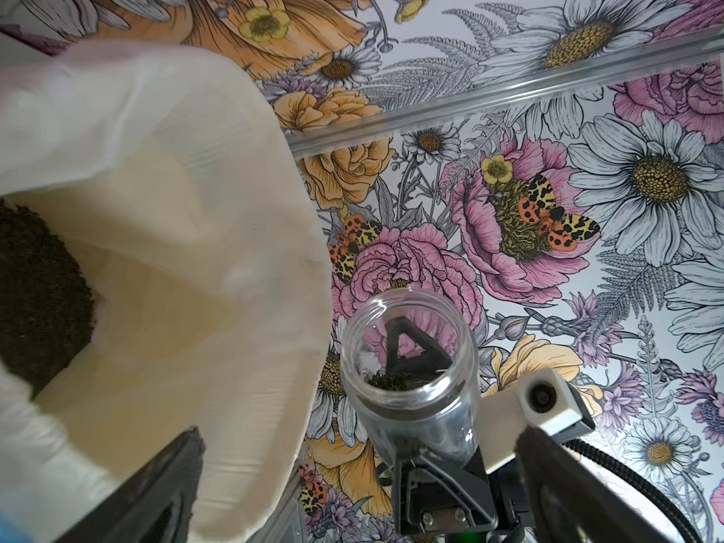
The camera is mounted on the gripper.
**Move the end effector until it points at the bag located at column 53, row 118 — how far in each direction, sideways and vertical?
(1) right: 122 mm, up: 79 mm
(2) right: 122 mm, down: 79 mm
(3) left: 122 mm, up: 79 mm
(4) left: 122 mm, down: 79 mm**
3

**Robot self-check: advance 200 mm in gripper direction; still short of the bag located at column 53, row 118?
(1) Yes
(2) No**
2

